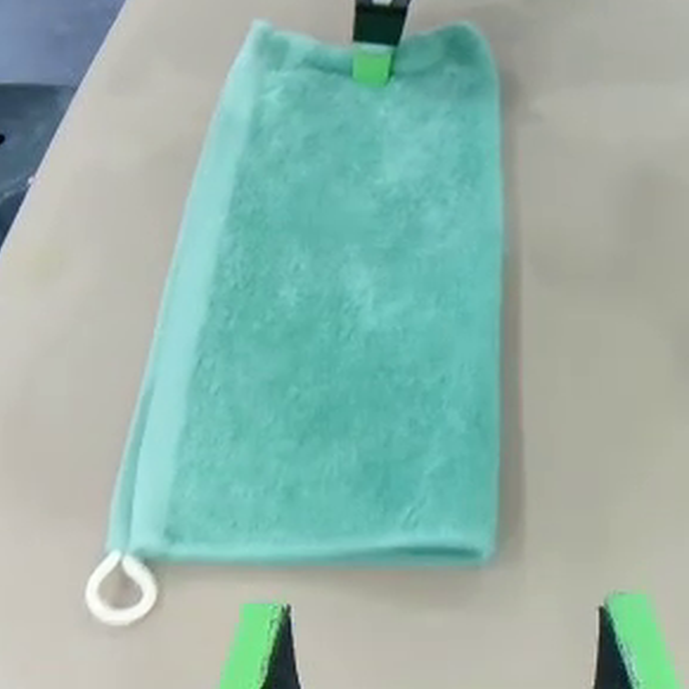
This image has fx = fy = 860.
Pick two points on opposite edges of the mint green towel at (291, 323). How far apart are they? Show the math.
Physical size ≈ 16.9 cm
Opposite edges: (160, 321), (499, 328)
Size in pixels = √((499 − 160)² + (328 − 321)²) = 339 px
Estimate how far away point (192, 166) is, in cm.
47.3
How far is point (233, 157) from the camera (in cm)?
47.2
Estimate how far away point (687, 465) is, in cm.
37.5
